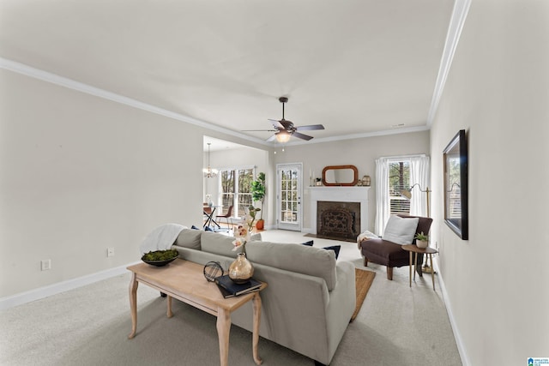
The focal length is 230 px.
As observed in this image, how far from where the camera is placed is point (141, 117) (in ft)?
12.6

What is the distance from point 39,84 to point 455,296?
5.11m

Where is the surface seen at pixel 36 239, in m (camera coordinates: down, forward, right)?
(0.68, 2.79, -2.86)

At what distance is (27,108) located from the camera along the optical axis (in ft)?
8.98

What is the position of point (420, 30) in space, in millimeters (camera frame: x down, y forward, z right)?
(-1342, 2037, 1285)

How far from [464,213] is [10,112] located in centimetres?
458

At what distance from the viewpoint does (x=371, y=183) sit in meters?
5.76

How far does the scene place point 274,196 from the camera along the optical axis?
7.25m

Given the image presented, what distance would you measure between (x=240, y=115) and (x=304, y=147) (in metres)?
2.77

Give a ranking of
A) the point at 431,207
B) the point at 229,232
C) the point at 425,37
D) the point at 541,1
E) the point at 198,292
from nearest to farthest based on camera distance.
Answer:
the point at 541,1 → the point at 198,292 → the point at 425,37 → the point at 431,207 → the point at 229,232

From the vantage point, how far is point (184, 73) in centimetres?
284

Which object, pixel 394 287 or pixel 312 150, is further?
pixel 312 150

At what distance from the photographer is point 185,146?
455 cm

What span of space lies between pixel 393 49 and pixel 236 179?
6.63m

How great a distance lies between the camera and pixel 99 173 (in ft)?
11.0

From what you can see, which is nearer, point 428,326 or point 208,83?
point 428,326

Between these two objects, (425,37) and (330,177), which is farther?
(330,177)

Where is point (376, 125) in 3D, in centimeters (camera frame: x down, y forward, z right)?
(-127, 512, 224)

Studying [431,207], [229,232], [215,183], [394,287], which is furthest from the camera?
[215,183]

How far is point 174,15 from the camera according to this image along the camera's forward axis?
1.88 m

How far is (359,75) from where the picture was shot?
2871 mm

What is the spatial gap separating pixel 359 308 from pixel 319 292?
1.36m

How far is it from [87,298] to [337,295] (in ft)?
9.64
